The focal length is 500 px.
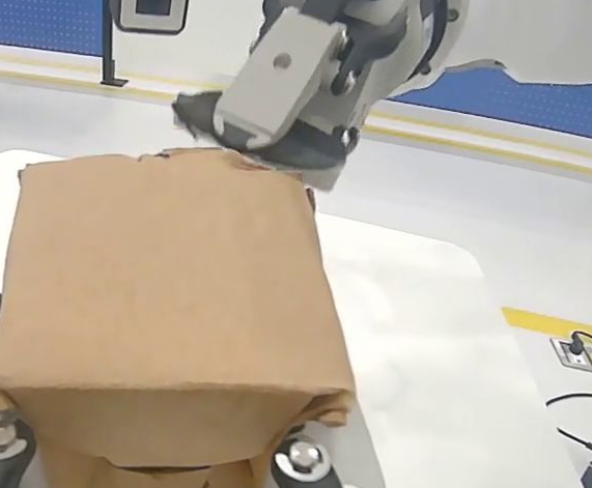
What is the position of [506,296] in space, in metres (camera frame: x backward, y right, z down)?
(-1.831, 0.677, 0.182)

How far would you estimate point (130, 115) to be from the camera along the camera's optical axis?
2.592 m

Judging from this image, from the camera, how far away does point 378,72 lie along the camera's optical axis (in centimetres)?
22.8

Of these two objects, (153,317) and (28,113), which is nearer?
(153,317)

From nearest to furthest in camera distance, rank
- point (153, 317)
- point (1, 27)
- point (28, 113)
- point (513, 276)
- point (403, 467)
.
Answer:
point (153, 317) < point (403, 467) < point (513, 276) < point (28, 113) < point (1, 27)

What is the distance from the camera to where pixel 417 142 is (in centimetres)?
304.1

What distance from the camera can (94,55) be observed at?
2.922m

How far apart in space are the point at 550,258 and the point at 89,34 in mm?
2558

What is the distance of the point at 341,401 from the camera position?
3.78 inches

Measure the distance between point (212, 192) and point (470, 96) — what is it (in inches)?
127.71

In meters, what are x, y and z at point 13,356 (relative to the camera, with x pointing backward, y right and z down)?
(-0.079, -0.050, 0.019)

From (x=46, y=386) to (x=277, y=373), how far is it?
42 millimetres

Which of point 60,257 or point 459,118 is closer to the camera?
point 60,257

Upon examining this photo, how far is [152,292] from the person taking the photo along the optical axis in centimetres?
9.6

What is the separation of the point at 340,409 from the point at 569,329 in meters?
1.858

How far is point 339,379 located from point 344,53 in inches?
5.13

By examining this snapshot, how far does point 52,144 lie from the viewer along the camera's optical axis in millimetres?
2126

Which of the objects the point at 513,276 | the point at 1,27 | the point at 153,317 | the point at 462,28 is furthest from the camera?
the point at 1,27

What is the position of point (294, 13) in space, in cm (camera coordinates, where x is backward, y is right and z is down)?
(-18.1, -0.1, -7.4)

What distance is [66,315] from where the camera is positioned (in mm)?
88

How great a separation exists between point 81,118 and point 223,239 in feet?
8.651

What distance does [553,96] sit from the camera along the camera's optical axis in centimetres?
313.2

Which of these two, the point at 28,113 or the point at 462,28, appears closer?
the point at 462,28
